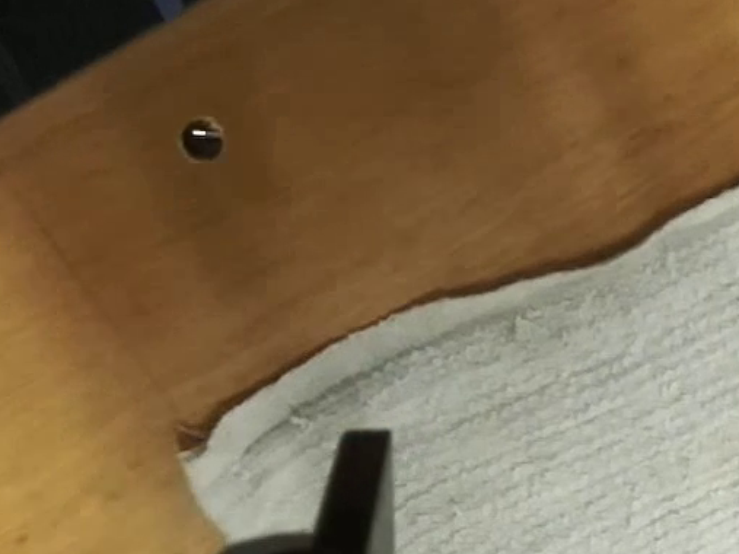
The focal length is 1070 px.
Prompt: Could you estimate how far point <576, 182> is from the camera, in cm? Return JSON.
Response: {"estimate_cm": 26.1}

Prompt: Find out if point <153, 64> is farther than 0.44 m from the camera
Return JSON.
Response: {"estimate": false}

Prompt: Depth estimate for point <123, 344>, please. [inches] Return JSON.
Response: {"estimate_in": 10.2}

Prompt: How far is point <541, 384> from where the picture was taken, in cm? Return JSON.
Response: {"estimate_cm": 27.1}

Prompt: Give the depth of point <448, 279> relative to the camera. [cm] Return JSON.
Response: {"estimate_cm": 26.3}

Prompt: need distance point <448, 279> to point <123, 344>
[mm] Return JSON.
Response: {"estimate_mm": 79}

